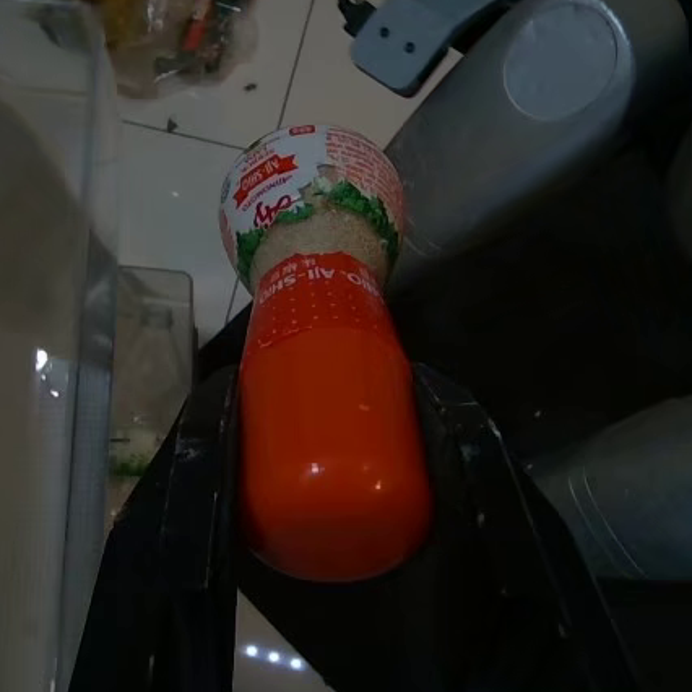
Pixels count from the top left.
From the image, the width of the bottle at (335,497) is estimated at 0.9 in.
